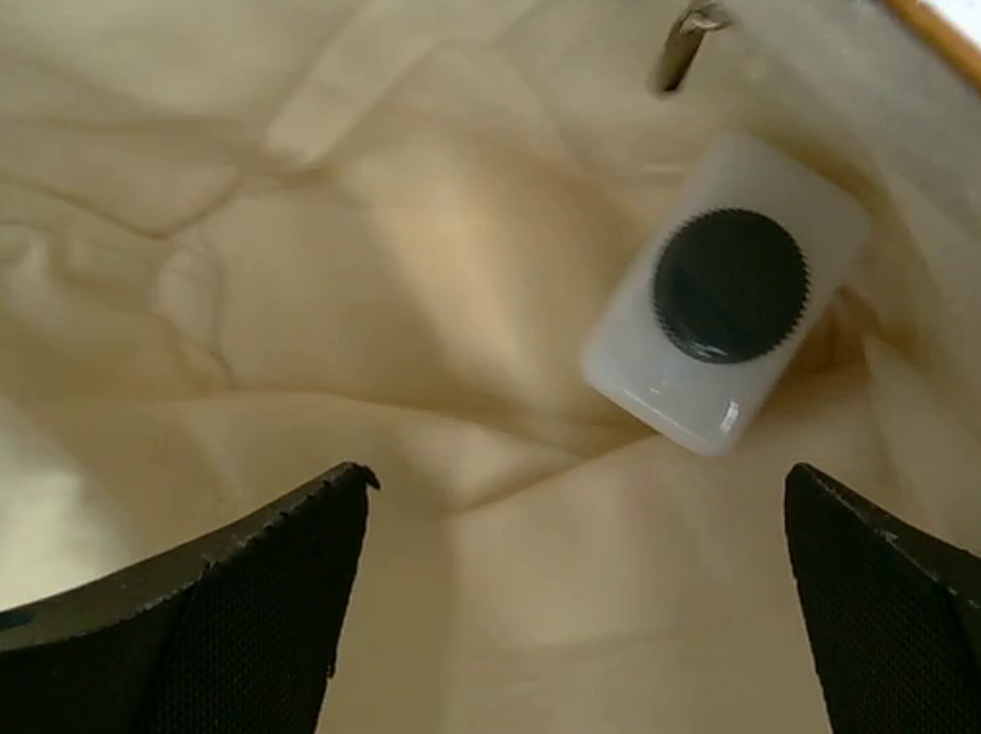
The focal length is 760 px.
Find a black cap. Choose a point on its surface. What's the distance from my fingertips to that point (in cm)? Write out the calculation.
Where the fingertips would meet: at (571, 473), depth ≈ 14.9 cm
Black cap: at (727, 292), depth ≈ 18.4 cm
Ahead = object depth − fingertip depth = 18.4 − 14.9 = 3.5 cm
Right of the fingertips ≈ 3.7 cm
Down from the fingertips ≈ -3.9 cm
Distance = √(ahead² + right² + down²) = √(3.5² + 3.7² + (-3.9)²) = 6.4 cm
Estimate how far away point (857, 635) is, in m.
0.110
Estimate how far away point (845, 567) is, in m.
0.115
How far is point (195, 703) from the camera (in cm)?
8.4
